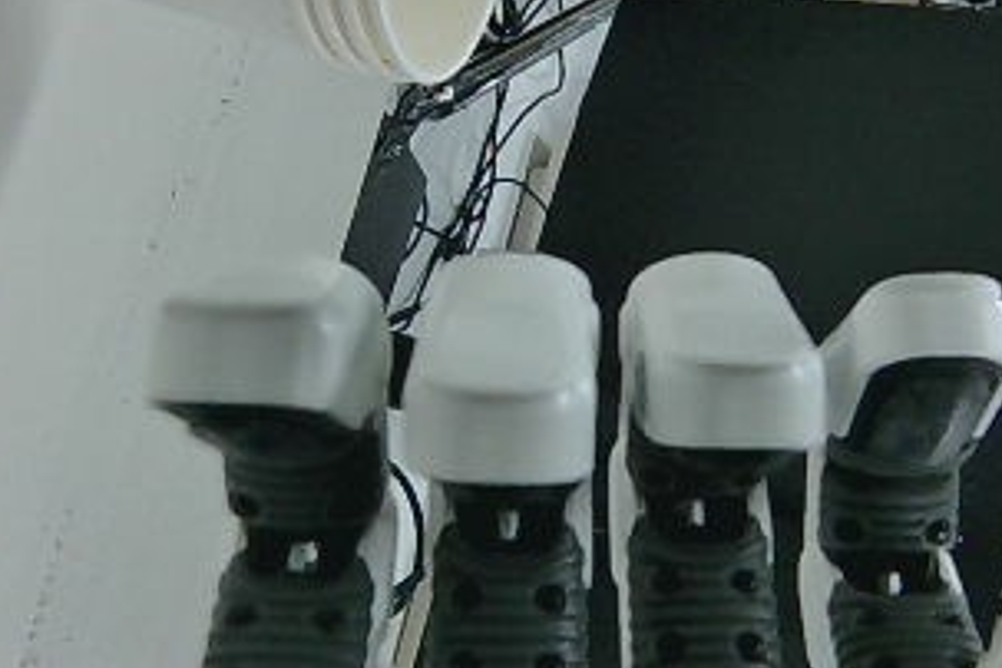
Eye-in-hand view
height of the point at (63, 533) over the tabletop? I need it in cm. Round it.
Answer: 0
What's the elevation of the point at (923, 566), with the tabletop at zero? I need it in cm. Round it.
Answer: 24
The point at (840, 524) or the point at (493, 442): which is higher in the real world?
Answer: point at (840, 524)
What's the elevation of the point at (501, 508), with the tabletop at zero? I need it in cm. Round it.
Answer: 20
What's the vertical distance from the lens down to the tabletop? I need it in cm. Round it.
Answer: 24
